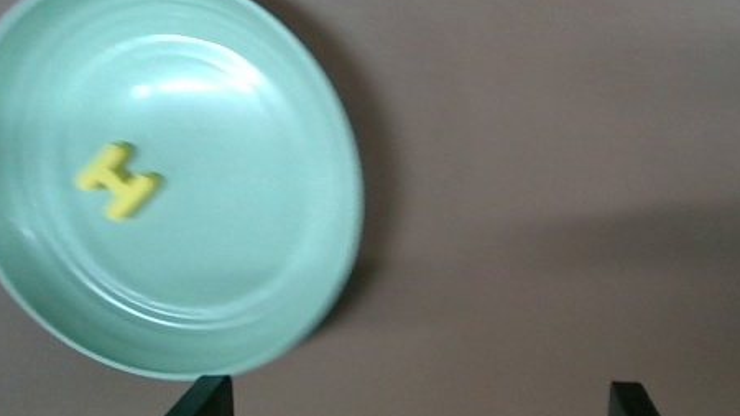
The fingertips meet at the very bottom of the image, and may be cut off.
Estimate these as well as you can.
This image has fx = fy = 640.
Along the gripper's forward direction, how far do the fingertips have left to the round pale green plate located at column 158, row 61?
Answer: 15.1 centimetres.
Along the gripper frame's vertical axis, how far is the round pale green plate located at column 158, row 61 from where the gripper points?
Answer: Up: 10.2 centimetres.
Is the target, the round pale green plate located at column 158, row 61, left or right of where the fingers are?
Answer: Left.
